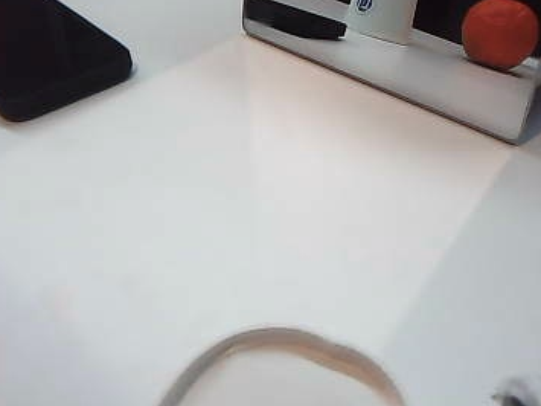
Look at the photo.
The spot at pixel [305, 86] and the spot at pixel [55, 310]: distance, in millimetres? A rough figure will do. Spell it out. one hundred eighty-three millimetres
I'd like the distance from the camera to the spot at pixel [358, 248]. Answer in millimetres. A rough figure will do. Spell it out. two hundred ninety-two millimetres
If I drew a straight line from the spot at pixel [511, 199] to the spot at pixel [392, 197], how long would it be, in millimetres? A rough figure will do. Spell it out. fifty-three millimetres
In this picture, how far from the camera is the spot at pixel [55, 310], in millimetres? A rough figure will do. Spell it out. two hundred eighty-one millimetres
